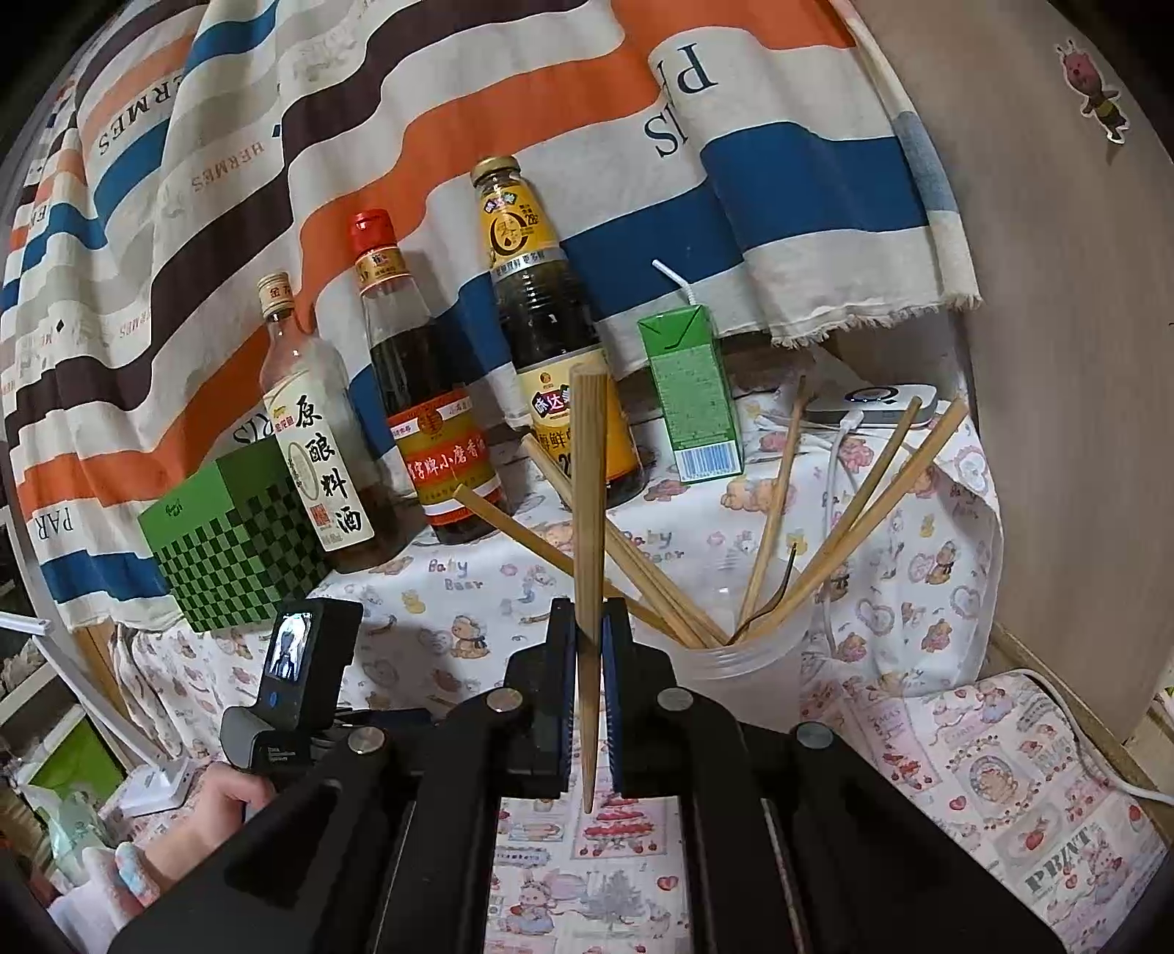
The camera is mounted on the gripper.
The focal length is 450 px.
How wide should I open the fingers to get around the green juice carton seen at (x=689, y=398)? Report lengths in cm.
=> 4.4cm.
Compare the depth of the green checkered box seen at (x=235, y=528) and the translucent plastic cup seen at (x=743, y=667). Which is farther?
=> The green checkered box.
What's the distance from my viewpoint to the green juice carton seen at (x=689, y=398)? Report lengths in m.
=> 0.261m.
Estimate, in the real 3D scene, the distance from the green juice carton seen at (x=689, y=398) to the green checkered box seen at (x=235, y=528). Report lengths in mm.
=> 338mm.
